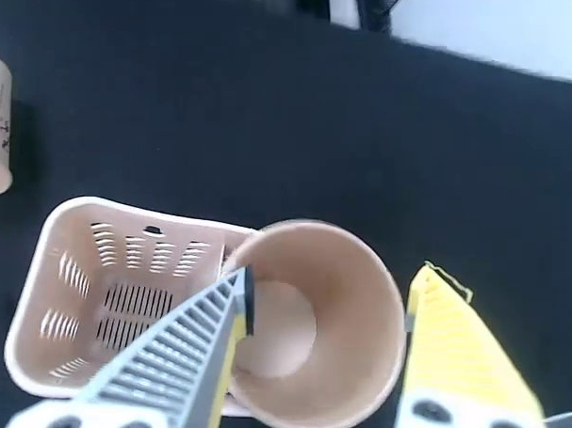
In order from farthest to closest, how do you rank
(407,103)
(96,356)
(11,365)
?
(407,103) > (96,356) > (11,365)

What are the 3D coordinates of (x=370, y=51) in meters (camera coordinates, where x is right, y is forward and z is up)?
(0.098, 0.498, 0.189)

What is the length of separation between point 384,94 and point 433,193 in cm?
12.3

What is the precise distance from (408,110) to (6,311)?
0.431 metres

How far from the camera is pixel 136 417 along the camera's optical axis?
7.1cm

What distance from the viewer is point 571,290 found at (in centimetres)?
50.0

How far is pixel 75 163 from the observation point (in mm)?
336

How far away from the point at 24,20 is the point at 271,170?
0.816 ft

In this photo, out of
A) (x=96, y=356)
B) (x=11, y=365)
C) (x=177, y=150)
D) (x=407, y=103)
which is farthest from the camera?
(x=407, y=103)

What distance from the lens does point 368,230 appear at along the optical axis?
0.423 metres

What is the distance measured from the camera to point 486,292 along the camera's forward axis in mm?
455

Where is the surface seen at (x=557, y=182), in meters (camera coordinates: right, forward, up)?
(0.339, 0.548, 0.039)

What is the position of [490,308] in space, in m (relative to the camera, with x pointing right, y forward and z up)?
(0.209, 0.451, -0.096)

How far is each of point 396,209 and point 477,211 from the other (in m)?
0.106

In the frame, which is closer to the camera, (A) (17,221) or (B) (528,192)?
(A) (17,221)

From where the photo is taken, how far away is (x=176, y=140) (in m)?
0.376

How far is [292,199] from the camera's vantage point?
40.2 centimetres

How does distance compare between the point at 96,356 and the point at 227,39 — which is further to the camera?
the point at 227,39

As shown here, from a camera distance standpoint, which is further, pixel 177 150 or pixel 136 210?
pixel 177 150

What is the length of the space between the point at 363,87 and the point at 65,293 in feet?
1.224

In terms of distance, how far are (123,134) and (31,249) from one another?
0.383 ft

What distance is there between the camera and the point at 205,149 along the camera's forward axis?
0.384 metres

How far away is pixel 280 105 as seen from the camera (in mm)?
429
